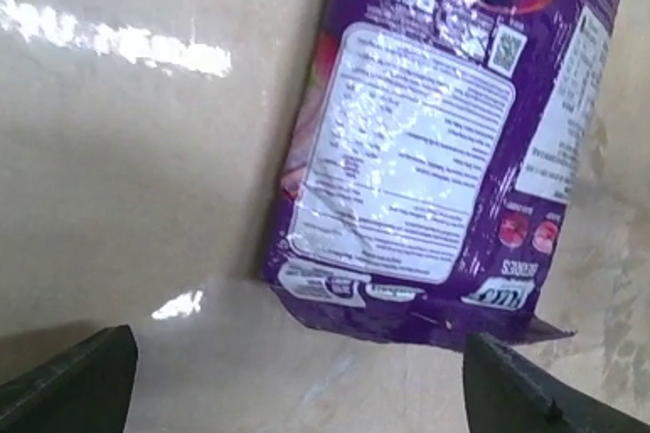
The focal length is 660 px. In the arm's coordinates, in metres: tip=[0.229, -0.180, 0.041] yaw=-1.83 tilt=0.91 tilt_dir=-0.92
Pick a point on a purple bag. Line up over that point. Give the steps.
Purple bag: at (453, 80)
Spot straight below the gripper: (221, 313)
Gap right in the picture ≈ 0.054 m
Gap up in the picture ≈ 0.061 m
Picture right, in the arm's axes = (cos(yaw), sin(yaw)) = (cos(-1.83), sin(-1.83)) = (-0.256, -0.967)
Picture up, in the arm's axes = (-sin(yaw), cos(yaw)) = (0.967, -0.256)
Move = gap right × picture right + gap up × picture up = 0.054 × (-0.256, -0.967) + 0.061 × (0.967, -0.256) = (0.045, -0.068) m
Goal = tip + move = (0.229, -0.180) + (0.045, -0.068) = (0.274, -0.248) m
Distance to move = √(0.045² + (-0.068)²) = 0.082 m
Lined up already (within 0.02 m)? 0.082 ≥ 0.02, so no
